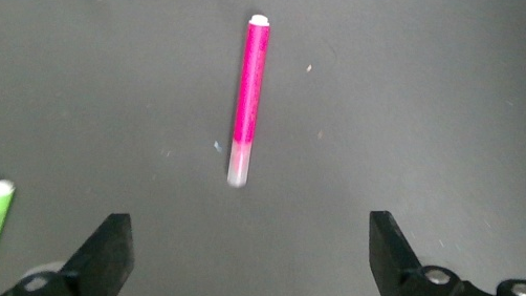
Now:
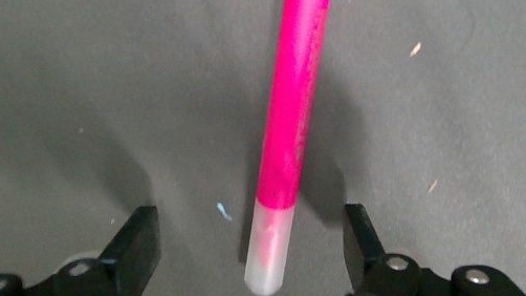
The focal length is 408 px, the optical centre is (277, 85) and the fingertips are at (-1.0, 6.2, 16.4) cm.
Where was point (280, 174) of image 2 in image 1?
[243, 127]
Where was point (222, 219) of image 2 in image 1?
[216, 151]
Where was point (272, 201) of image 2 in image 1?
[240, 139]
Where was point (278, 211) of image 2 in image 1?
[242, 143]
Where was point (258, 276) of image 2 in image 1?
[234, 177]
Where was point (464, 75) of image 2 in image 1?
[333, 80]
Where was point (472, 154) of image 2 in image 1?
[339, 118]
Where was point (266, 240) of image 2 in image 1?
[237, 159]
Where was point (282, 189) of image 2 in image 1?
[244, 133]
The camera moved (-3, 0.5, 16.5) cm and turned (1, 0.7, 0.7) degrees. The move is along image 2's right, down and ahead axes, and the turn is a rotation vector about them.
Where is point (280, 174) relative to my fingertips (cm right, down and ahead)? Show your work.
Match in image 1: (243, 127)
Lens distortion: small
Without the rotation = (243, 127) rotated by (-1, -0.7, -0.7) degrees = (238, 135)
Shift in x = 238 - 280 = -42 px
Pixels from centre = 238 - 277 = -39 px
Depth = (focal length * move right - pixels from centre * move ahead) / shift = (408 * (-3) - (-39) * 16.5) / (-42) = (-1224 - (-643.5)) / (-42) = -580.5 / (-42) = 13.8 cm
Right of the camera = (x - centre x) * depth / focal length = (280 - 277) * 13.8 / 408 = 0.1 cm
Down from the camera = (y - centre y) * depth / focal length = (174 - 85) * 13.8 / 408 = 3.0 cm
From the fingertips = (right, down, depth) - fingertips = (0.1, 3.0, 13.8) - (-1.0, 6.2, 16.4) = (1.1, -3.2, -2.6) cm
Would closing now pinch that exact spot? no
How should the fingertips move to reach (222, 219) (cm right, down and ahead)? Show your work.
Match in image 1: (216, 151)
Lens distortion: small
Without the rotation = (216, 151) rotated by (-1, -0.7, -0.7) degrees = (212, 159)
Shift in y = 159 - 219 = -60 px
Pixels from centre = 159 - 85 = 74 px
Depth = (focal length * move down - pixels from centre * move ahead) / shift = (408 * 0.5 - 74 * 16.5) / (-60) = (204 - 1221) / (-60) = -1017 / (-60) = 16.9 cm
Right of the camera = (x - centre x) * depth / focal length = (222 - 277) * 16.9 / 408 = -2.3 cm
Down from the camera = (y - centre y) * depth / focal length = (219 - 85) * 16.9 / 408 = 5.6 cm
From the fingertips = (right, down, depth) - fingertips = (-2.3, 5.6, 16.9) - (-1.0, 6.2, 16.4) = (-1.3, -0.6, 0.5) cm
Would closing now pinch that exact spot? maybe
